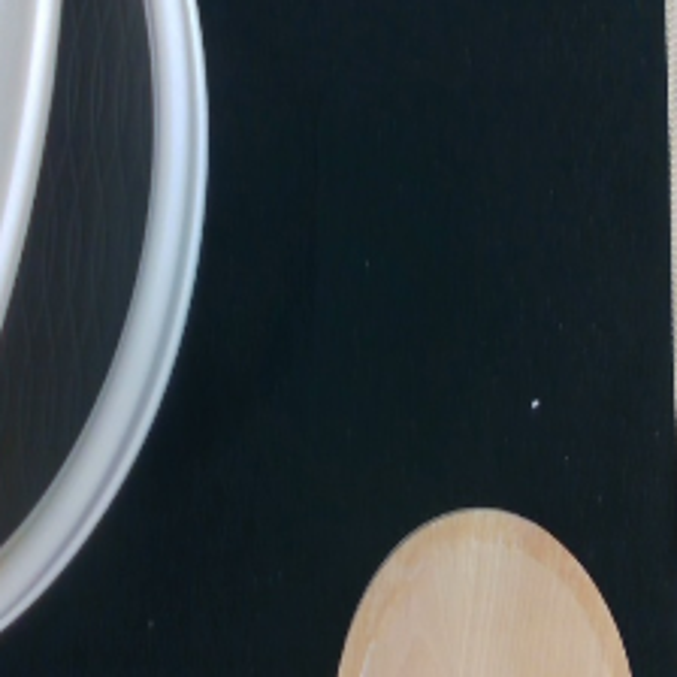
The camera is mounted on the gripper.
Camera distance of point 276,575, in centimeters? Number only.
31.3
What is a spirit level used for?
Checking if a surface is level
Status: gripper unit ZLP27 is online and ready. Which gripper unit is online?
ZLP27
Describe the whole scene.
A dark, nearly black surface with a few pale specks fills most of the view. A pale, curved rim with a dark, wavy-textured area inside it enters from the left, and a light wooden piece with a rounded end sits at the bottom. A thin strip of light textured material runs along the right edge.
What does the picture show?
It shows a rounded piece of light wood and part of a pale, curved-rimmed object on a dark surface.
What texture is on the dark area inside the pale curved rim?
Wavy
